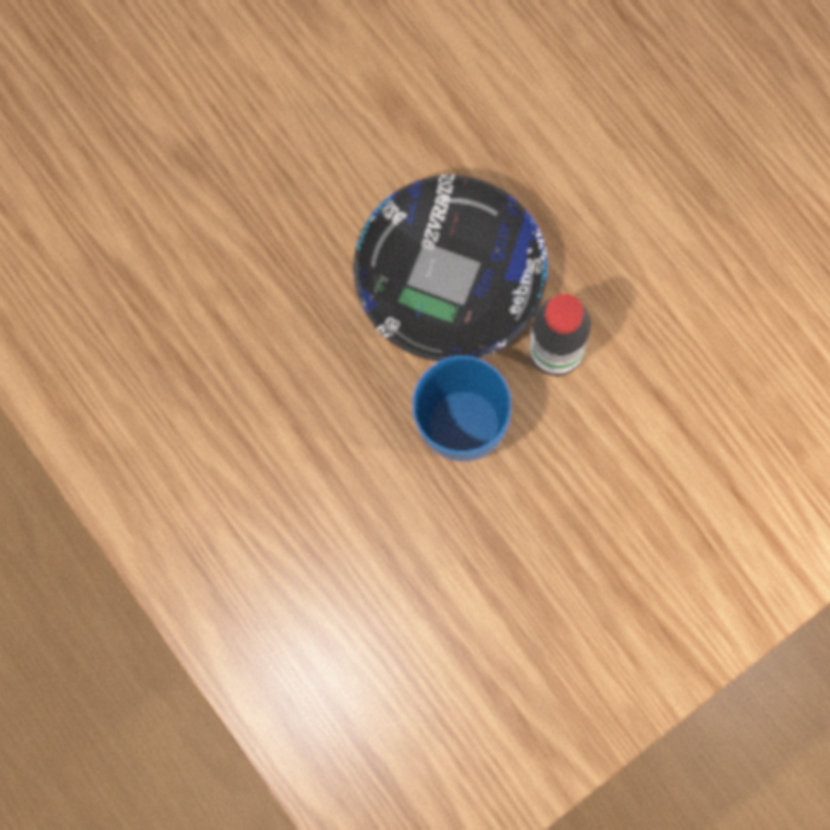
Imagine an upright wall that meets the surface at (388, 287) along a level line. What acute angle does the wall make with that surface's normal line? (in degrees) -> 37
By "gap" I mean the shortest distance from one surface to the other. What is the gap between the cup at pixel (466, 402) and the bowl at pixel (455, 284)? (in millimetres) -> 9
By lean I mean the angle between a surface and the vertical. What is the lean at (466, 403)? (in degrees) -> 90
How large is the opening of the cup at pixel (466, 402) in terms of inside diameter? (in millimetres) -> 79
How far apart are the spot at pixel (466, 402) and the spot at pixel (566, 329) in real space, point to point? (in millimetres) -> 156
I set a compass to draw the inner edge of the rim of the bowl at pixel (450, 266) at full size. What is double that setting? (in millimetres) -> 164
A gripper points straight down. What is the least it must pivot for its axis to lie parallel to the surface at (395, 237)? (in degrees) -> 49
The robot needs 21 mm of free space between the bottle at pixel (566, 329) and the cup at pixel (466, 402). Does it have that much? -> Yes.
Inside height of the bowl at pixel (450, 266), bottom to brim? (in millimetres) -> 47
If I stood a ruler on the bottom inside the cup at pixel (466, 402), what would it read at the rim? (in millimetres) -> 94
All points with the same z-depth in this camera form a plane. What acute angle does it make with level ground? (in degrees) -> 11
